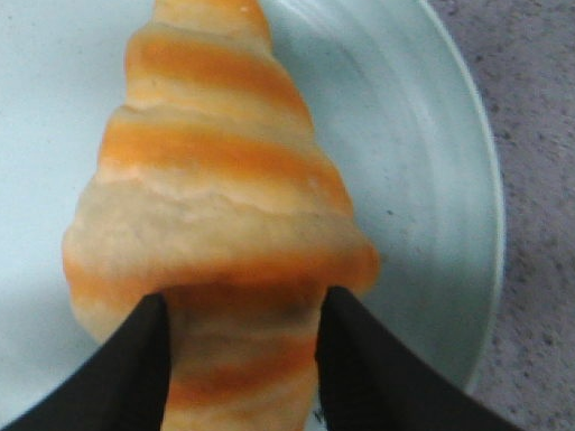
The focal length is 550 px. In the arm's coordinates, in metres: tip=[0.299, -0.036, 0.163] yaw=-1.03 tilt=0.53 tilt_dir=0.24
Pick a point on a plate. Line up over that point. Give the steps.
Plate: at (12, 21)
Spot straight below the gripper: (249, 330)
Offset right in the image ≈ -0.062 m
Offset up in the image ≈ 0.090 m
Image right, in the arm's axes = (cos(yaw), sin(yaw)) = (cos(-1.03), sin(-1.03)) = (0.515, -0.857)
Image up, in the arm's axes = (-sin(yaw), cos(yaw)) = (0.857, 0.515)
Move = offset right * image right + offset up * image up = -0.062 * (0.515, -0.857) + 0.090 * (0.857, 0.515) = (0.045, 0.099) m
New position = tip + move = (0.299, -0.036) + (0.045, 0.099) = (0.344, 0.063) m
Distance to move = sqrt(0.045^2 + 0.099^2) = 0.109 m
Lined up to begin with (within 0.02 m)? 0.109 >= 0.02, so no
